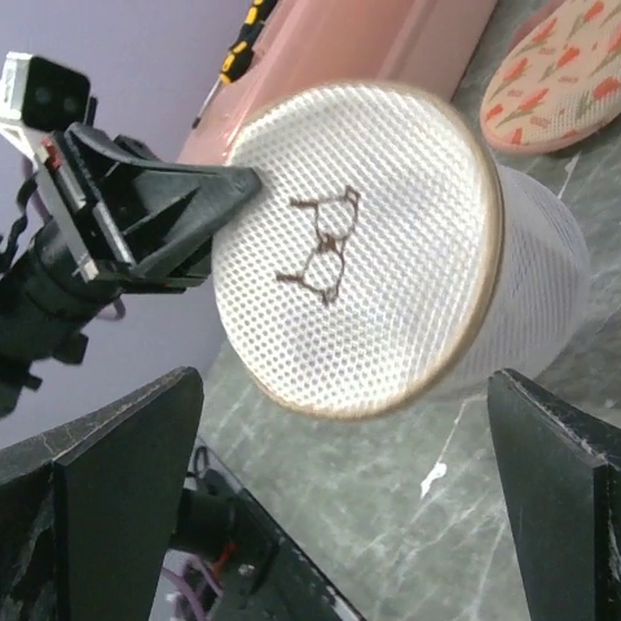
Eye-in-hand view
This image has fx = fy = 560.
To be level with the round lid located at (357, 252), the gripper must still advance 0.11 m.
